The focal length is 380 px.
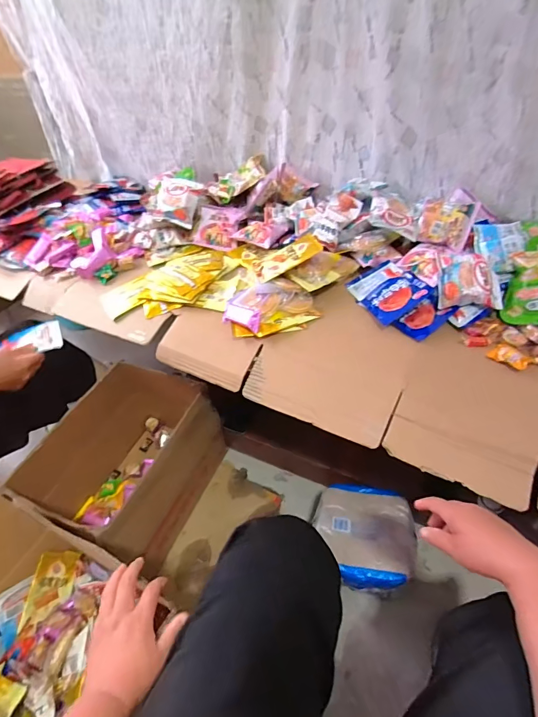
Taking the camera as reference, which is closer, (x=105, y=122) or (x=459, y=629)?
(x=459, y=629)

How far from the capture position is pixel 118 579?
0.53 meters

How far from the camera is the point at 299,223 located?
951 mm

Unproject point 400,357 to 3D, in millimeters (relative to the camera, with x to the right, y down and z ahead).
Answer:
(251, -2, 728)

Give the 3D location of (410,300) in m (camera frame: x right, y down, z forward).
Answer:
(0.284, -0.116, 0.766)

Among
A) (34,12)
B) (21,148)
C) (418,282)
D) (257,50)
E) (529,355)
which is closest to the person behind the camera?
(529,355)

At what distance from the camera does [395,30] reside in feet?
2.48

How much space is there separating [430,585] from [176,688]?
2.117ft

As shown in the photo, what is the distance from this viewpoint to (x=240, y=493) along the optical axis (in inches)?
41.10

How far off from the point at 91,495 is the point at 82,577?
0.23 m

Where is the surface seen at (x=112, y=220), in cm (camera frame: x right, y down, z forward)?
(-46.2, -40.7, 112.9)

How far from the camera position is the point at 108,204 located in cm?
122.3

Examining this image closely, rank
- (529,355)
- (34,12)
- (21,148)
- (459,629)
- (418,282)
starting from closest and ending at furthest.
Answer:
(459,629) < (529,355) < (418,282) < (34,12) < (21,148)

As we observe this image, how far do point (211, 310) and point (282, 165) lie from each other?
18.34 inches

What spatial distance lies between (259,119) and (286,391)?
0.74 metres

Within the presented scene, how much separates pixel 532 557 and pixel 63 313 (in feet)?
3.30

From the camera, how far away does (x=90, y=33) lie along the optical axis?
3.347 ft

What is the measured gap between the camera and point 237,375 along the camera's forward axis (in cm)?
77.0

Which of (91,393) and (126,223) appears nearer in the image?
(91,393)

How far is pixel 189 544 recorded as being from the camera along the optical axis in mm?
1013

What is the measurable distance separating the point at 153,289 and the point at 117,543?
0.55 m

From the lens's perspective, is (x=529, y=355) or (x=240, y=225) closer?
(x=529, y=355)

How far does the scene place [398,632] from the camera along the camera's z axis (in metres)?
0.82
